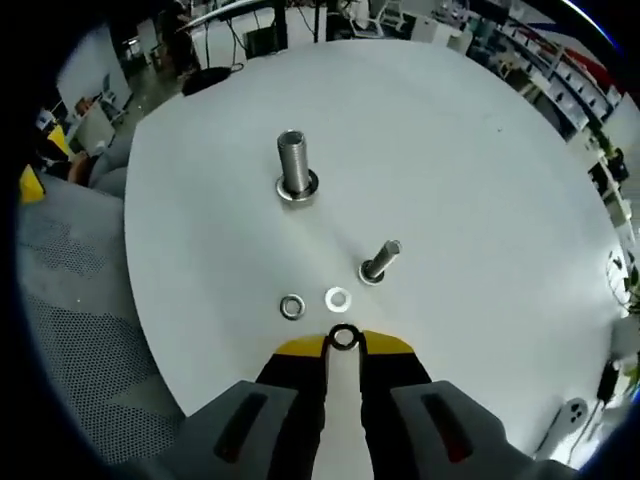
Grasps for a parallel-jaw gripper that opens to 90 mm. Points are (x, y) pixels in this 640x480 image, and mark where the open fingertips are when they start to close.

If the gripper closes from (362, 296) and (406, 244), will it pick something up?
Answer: Yes

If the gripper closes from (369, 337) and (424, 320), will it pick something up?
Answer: No

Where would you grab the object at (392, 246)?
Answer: [[352, 292], [403, 237]]

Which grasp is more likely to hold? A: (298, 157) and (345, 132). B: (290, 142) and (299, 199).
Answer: B

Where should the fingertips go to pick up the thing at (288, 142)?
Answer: [[262, 169], [329, 165]]

